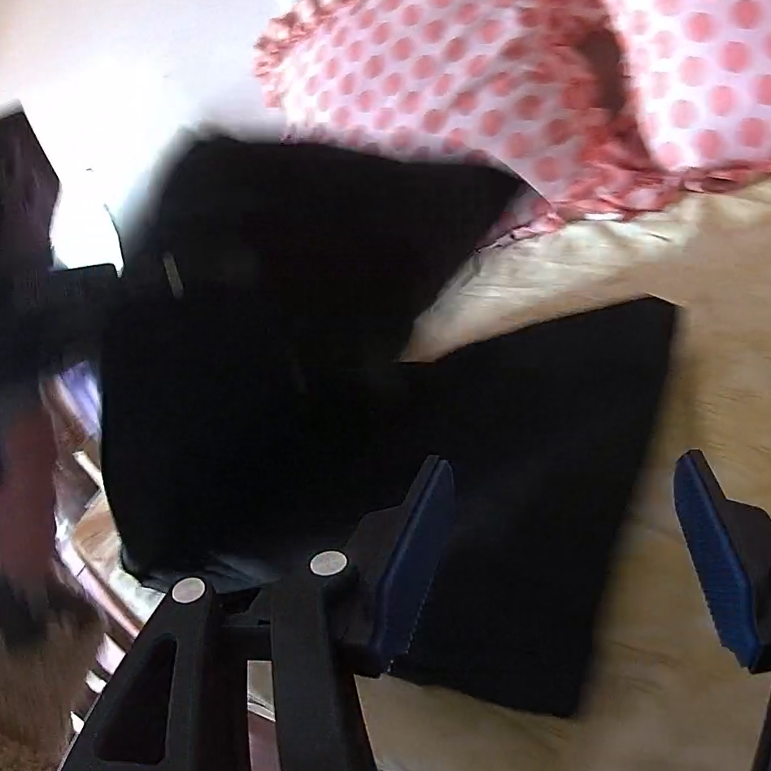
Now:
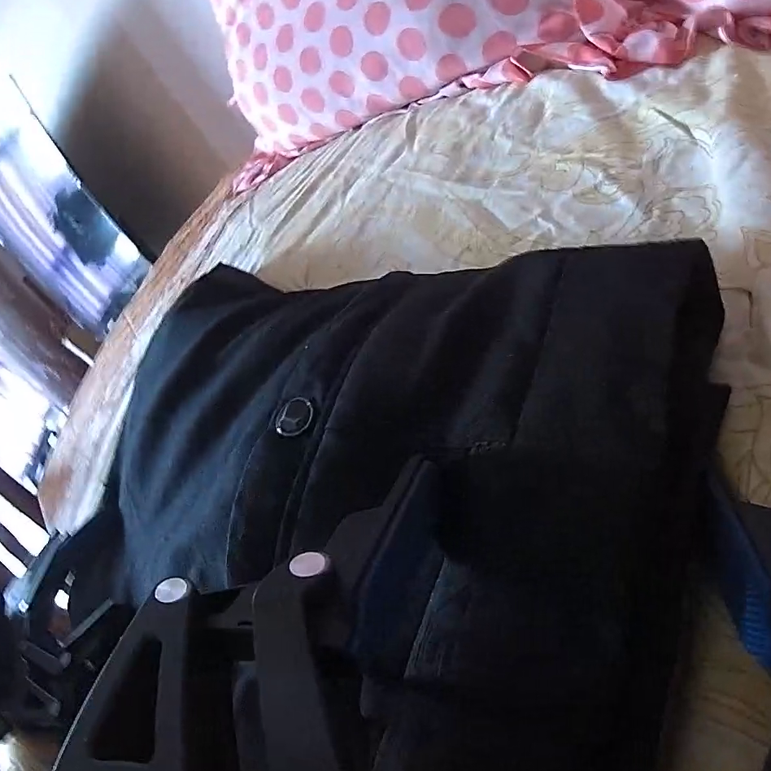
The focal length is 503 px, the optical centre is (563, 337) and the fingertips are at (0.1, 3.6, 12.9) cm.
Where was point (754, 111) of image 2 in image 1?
[714, 227]
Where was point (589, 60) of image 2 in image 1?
[603, 210]
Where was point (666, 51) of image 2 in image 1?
[656, 201]
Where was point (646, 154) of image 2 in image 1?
[646, 259]
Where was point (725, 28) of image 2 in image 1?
[696, 181]
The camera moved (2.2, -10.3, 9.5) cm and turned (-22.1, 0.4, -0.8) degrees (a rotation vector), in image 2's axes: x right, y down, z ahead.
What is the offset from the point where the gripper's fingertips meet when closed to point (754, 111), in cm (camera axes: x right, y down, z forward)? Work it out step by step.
Match in image 1: (714, 227)
Lens distortion: too large to triangulate
Depth ≈ 20.5 cm
Right of the camera ≈ 8.9 cm
Down from the camera ≈ -10.5 cm
From the fingertips = (right, down, depth) - fingertips = (8.9, -10.5, 20.5) - (0.1, 3.6, 12.9) = (8.8, -14.1, 7.6) cm
If I closed now, would that point be between the fingertips? no
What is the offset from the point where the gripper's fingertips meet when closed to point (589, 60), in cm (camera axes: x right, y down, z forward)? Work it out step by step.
Match in image 1: (603, 210)
Lens distortion: too large to triangulate
Depth ≈ 27.7 cm
Right of the camera ≈ 1.6 cm
Down from the camera ≈ -17.1 cm
From the fingertips = (right, down, depth) - fingertips = (1.6, -17.1, 27.7) - (0.1, 3.6, 12.9) = (1.5, -20.7, 14.8) cm
If I closed now, would that point be between the fingertips? no
